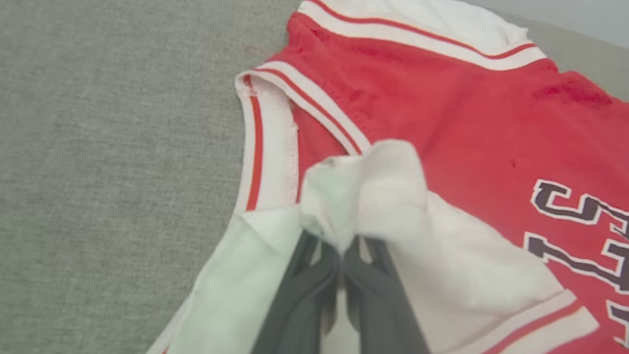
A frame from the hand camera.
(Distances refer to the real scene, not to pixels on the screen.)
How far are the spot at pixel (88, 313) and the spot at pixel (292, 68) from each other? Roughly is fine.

134 mm

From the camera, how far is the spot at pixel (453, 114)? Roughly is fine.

214 mm

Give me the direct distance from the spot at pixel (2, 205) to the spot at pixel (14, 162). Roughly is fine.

19 mm

